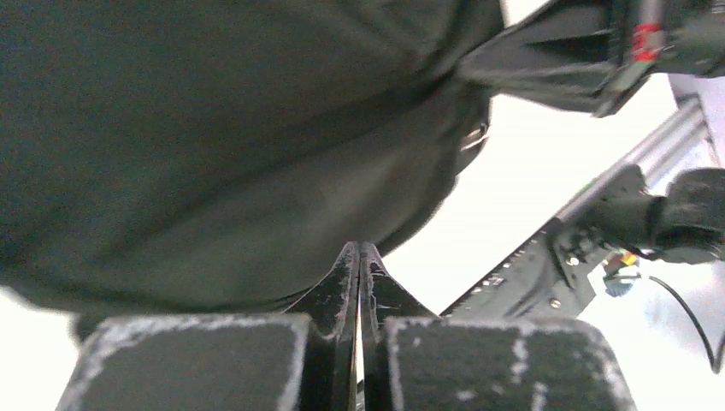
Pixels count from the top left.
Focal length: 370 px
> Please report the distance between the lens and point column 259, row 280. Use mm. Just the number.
280
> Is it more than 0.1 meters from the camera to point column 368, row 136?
Yes.
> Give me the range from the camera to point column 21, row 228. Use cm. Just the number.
20.9
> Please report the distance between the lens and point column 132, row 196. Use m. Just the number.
0.229
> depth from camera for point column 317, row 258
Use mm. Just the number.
298
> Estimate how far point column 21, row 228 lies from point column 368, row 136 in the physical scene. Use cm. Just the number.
22.6
